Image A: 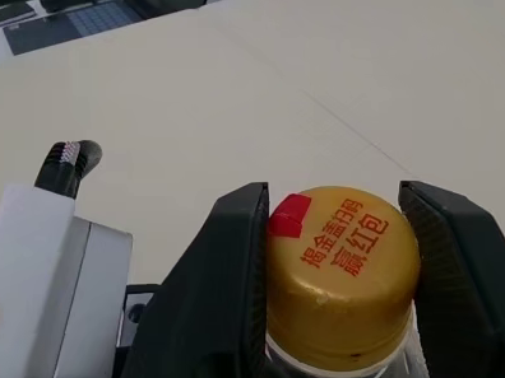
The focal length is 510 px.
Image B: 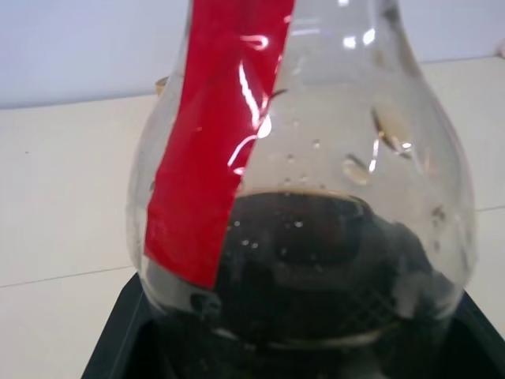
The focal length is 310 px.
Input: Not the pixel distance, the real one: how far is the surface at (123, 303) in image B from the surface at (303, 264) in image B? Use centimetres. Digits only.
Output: 4.6
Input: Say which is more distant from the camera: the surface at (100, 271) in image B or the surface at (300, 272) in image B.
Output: surface at (100, 271) in image B
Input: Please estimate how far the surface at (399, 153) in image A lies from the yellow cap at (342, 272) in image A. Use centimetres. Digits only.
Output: 32.4
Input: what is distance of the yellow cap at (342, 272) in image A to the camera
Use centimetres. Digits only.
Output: 7.9
